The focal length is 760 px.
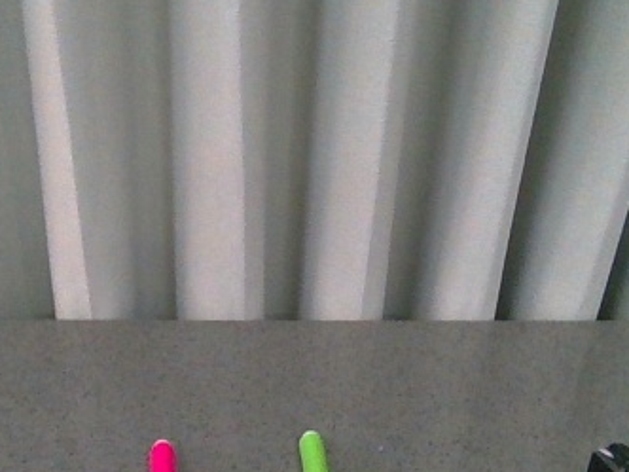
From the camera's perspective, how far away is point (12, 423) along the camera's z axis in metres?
0.503

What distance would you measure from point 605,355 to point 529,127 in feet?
0.644

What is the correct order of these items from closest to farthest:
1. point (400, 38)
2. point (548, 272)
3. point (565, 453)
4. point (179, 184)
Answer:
point (565, 453) < point (400, 38) < point (179, 184) < point (548, 272)

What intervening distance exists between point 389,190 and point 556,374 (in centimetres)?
19.3

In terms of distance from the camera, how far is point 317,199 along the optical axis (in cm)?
64.2

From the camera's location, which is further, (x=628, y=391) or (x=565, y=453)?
(x=628, y=391)

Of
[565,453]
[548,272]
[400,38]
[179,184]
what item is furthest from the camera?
[548,272]

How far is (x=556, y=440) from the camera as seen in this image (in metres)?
0.538

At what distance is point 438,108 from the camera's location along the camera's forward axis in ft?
2.096

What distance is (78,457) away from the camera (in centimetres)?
47.5

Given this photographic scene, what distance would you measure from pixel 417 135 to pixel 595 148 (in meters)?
0.134

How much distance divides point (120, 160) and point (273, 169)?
0.415 ft

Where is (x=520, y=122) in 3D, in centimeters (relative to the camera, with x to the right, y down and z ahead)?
(15.0, -8.3, 59.9)

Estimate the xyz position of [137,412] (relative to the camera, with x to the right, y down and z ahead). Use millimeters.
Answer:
(-127, 127, 526)

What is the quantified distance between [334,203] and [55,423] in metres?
0.282

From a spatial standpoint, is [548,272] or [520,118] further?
[548,272]

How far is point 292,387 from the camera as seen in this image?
1.866ft

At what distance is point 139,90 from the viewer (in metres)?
0.605

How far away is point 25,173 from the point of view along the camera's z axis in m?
0.620

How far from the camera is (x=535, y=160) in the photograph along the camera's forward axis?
65.4 cm

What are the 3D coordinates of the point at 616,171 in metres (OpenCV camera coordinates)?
(0.230, -0.048, 0.628)

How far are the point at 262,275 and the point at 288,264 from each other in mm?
35

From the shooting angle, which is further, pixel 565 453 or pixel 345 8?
pixel 345 8
